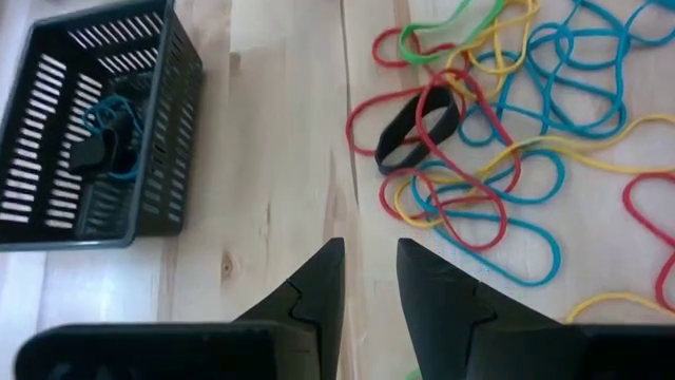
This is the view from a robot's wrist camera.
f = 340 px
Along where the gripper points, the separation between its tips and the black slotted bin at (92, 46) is 16.3 cm.
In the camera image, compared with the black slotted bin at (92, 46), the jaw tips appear lower.
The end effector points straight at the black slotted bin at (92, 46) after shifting 18.7 cm left and 7.1 cm up.
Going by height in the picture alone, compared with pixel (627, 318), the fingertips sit higher.
